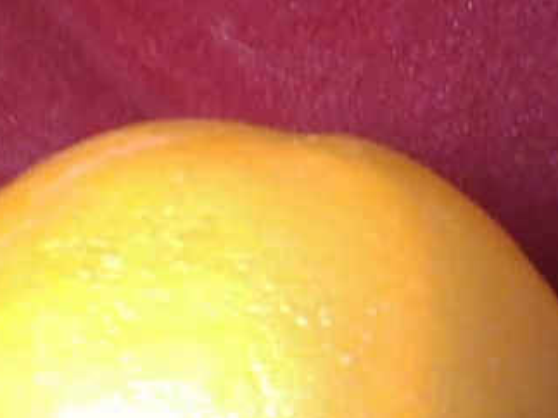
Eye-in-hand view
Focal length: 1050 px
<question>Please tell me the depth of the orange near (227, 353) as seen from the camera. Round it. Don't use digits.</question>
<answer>eight centimetres</answer>
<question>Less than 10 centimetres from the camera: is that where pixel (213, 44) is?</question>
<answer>no</answer>
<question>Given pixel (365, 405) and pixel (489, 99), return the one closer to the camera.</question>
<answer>pixel (365, 405)</answer>
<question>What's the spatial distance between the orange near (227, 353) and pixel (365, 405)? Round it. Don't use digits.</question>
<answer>one centimetre</answer>
